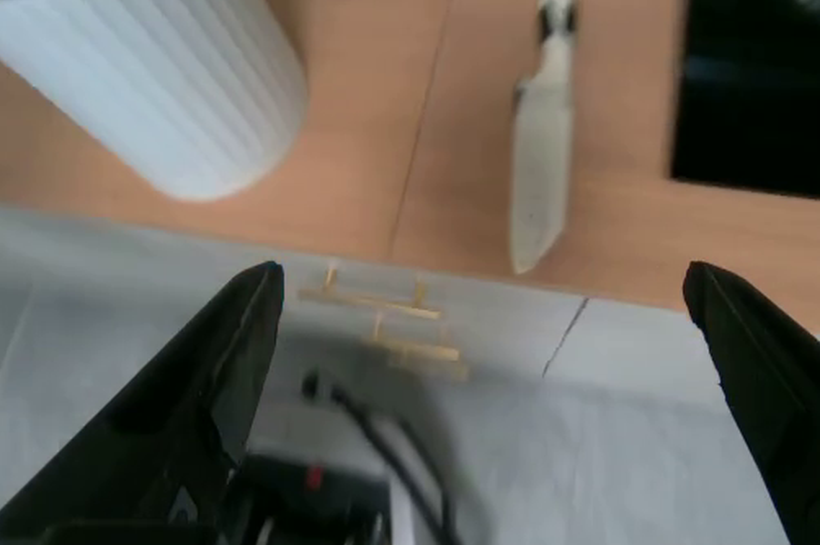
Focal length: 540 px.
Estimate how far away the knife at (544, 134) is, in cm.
43.0
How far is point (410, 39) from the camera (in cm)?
47.0
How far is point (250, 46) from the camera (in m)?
0.361
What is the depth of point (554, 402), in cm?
114.8
